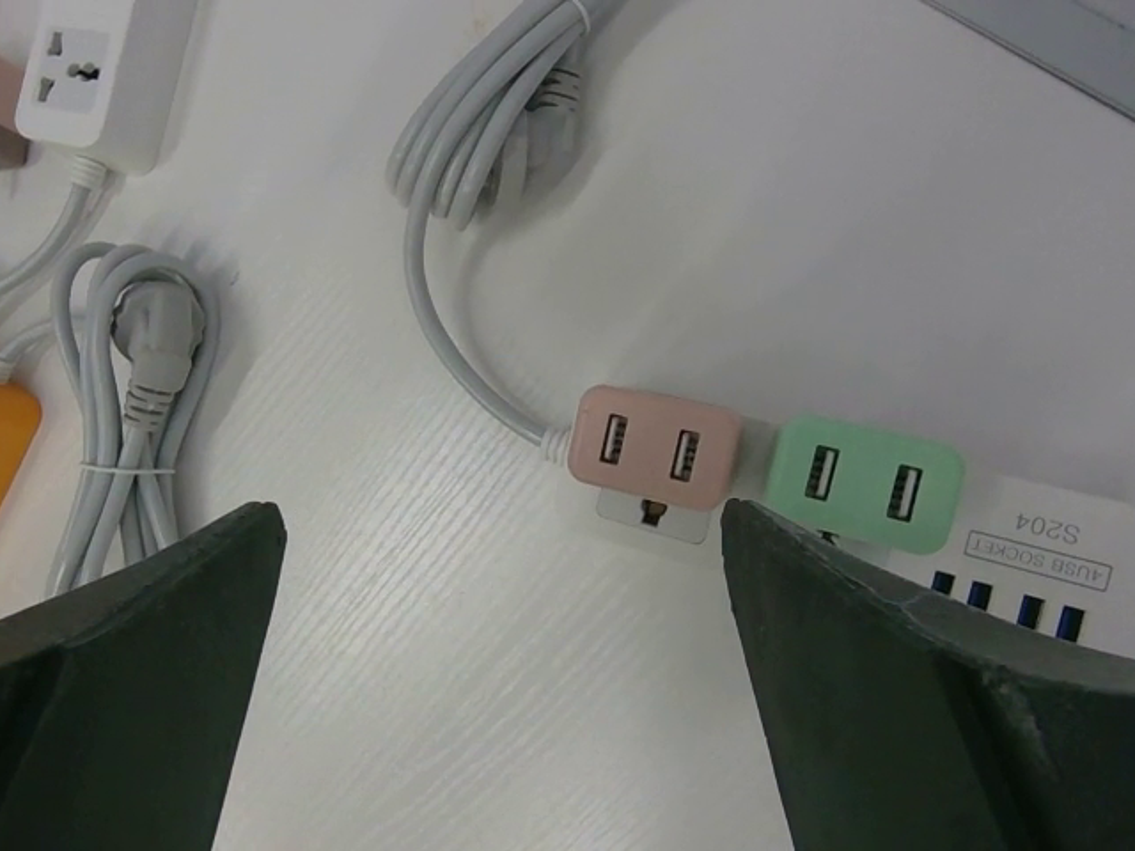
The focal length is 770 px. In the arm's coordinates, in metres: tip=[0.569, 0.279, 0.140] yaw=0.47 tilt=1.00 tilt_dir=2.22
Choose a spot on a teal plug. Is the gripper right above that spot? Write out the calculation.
Teal plug: pixel (866, 483)
Spot straight below the gripper: (581, 508)
Offset right in the image: about 0.074 m
Offset up in the image: about 0.007 m
Image right, in the arm's axes = (cos(yaw), sin(yaw)) = (cos(0.47), sin(0.47)) = (0.892, 0.453)
Image up, in the arm's axes = (-sin(yaw), cos(yaw)) = (-0.453, 0.892)
Move = offset right * image right + offset up * image up = 0.074 * (0.892, 0.453) + 0.007 * (-0.453, 0.892) = (0.063, 0.040) m
Goal = tip + move = (0.569, 0.279) + (0.063, 0.040) = (0.632, 0.319) m
Distance to move = sqrt(0.063^2 + 0.040^2) = 0.075 m
Lined up (within 0.02 m)? 0.075 >= 0.02, so no
